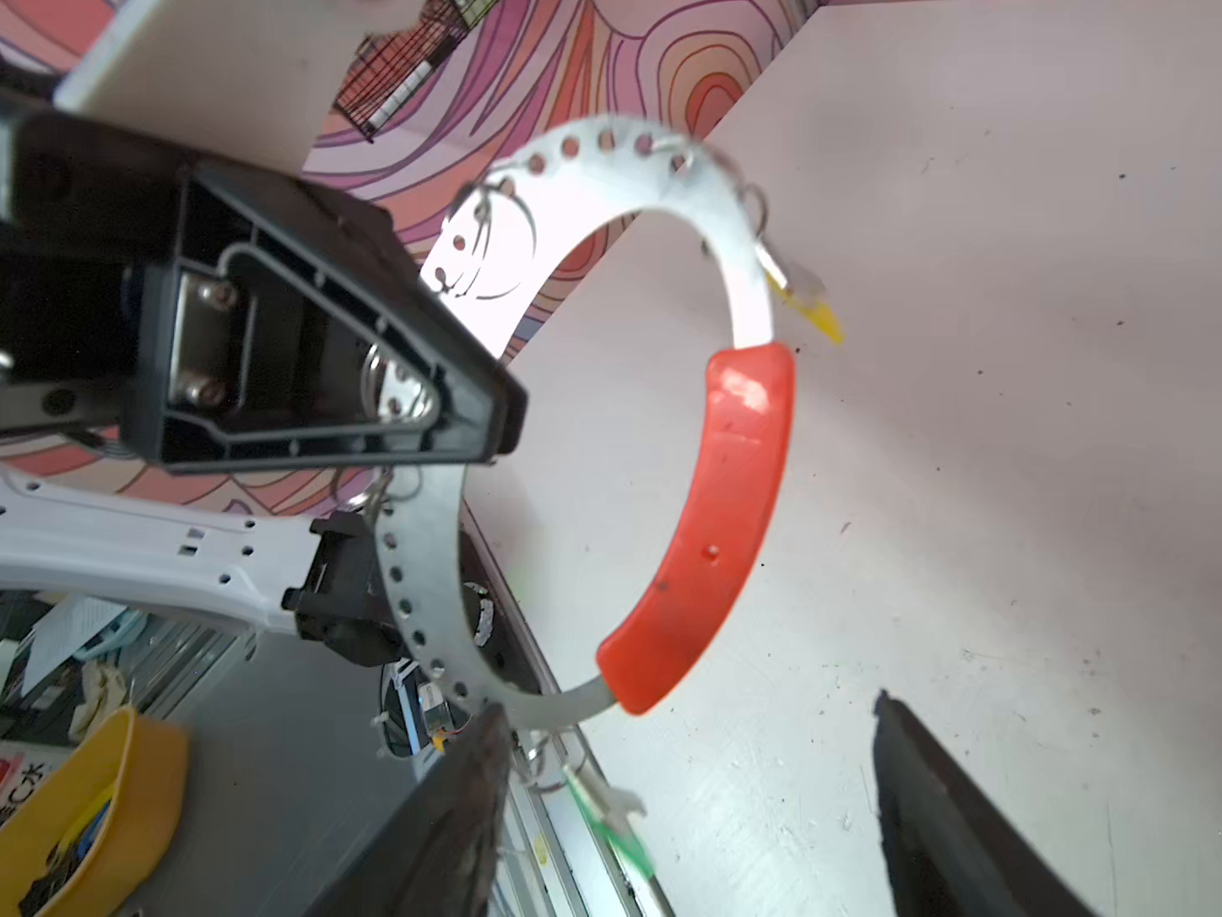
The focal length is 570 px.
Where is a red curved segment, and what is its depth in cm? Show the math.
Location: (660, 640)
Edges: (635, 714), (778, 343)
Size in the image = √((778 − 635)² + (714 − 343)²) = 398 px
Actual size ≈ 8.1 cm
Depth = focal length × actual size / size in the image = 570 × 8.1 / 398 = 11.6 cm
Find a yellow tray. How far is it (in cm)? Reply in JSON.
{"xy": [132, 760], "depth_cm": 53.8}
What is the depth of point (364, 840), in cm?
43.2
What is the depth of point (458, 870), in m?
0.074
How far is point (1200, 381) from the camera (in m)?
0.310
